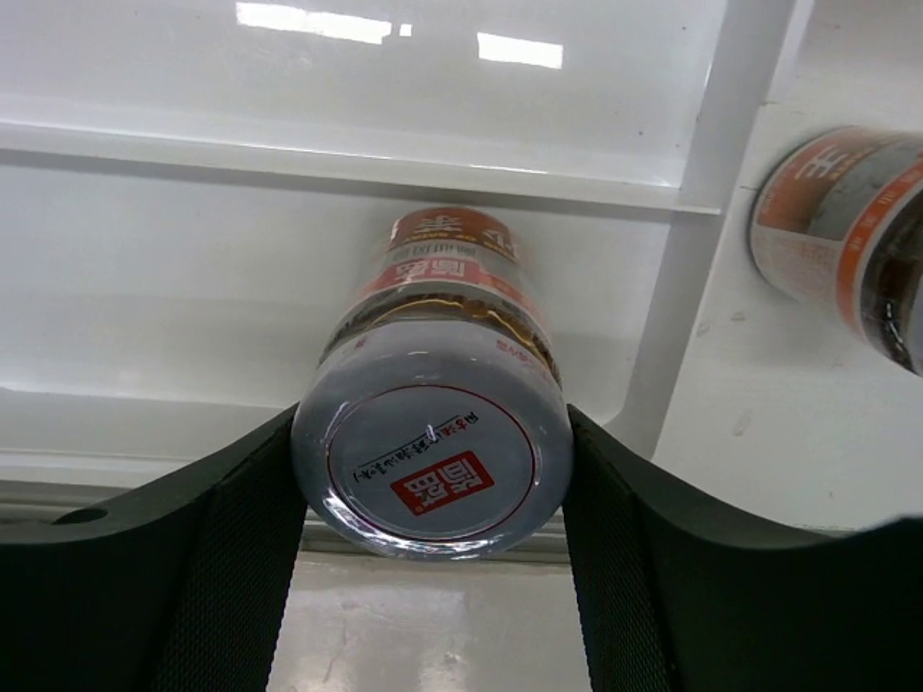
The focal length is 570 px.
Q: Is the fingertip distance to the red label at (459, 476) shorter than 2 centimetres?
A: no
